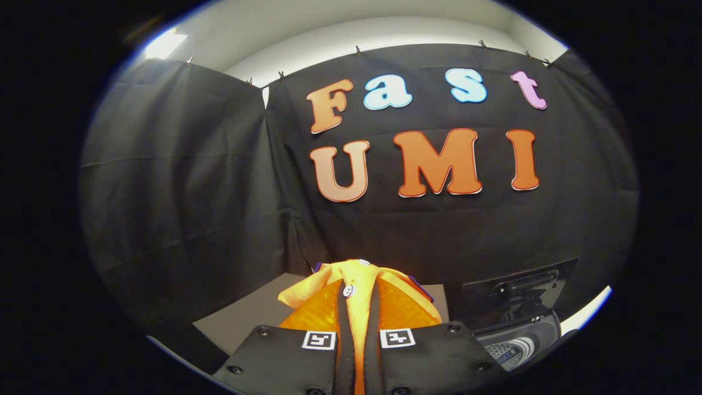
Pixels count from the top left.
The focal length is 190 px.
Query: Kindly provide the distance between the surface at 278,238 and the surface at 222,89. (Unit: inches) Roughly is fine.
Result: I'd say 41 inches.
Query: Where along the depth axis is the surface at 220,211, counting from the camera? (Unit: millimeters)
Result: 713 millimeters or so.
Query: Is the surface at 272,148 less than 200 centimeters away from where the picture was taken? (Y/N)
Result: Y
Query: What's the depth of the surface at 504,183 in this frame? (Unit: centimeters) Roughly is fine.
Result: About 67 centimeters from the camera.
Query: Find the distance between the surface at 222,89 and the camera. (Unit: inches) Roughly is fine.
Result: The depth is 27 inches.
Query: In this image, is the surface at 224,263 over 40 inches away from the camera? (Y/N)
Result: N
